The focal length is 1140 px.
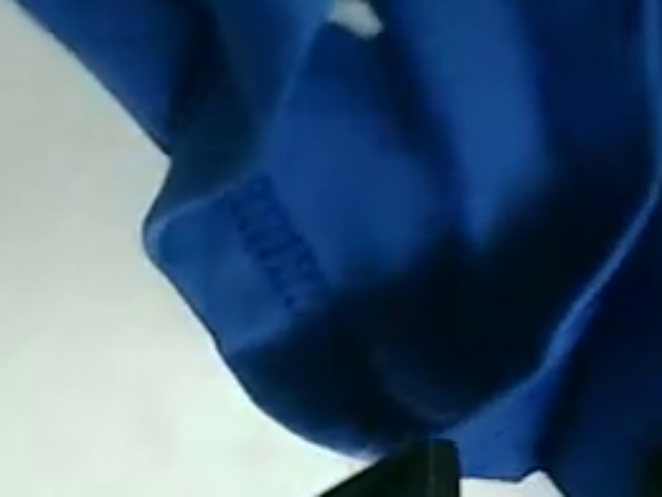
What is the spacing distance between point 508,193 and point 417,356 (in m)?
0.025

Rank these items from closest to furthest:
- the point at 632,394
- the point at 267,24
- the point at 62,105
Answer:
1. the point at 267,24
2. the point at 632,394
3. the point at 62,105

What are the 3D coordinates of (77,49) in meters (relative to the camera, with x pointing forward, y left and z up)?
(0.155, 0.032, 0.025)

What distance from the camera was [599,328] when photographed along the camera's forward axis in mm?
138

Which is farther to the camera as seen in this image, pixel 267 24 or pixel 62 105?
pixel 62 105

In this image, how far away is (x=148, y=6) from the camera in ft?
0.489

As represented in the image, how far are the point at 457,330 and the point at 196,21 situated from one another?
0.163 feet

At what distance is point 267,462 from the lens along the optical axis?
0.179 meters

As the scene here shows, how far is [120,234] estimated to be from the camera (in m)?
0.169

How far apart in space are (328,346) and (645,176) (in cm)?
4.9

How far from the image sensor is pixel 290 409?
155 millimetres

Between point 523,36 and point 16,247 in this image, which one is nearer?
point 523,36

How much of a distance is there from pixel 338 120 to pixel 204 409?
0.056 metres

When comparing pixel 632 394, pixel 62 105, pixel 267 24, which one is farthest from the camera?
pixel 62 105

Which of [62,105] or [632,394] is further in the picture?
[62,105]

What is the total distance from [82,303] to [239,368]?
30 mm

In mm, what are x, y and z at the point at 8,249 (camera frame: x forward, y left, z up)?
(173, 45, 0)

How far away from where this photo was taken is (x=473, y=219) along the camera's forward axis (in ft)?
0.466

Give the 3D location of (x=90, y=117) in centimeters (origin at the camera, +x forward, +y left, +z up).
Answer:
(16.4, 3.2, 1.7)

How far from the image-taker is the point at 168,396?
17.8 cm

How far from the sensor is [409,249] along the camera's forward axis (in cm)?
14.7

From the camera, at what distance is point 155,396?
17.8 centimetres
